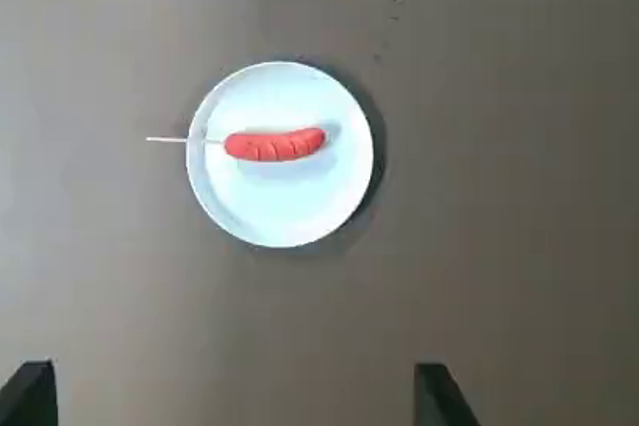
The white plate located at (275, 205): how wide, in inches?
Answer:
7.3
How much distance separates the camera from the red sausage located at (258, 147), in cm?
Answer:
58.4
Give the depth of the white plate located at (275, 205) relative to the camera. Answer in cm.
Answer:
61.7
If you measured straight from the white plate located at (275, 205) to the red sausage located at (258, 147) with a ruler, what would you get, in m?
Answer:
0.069
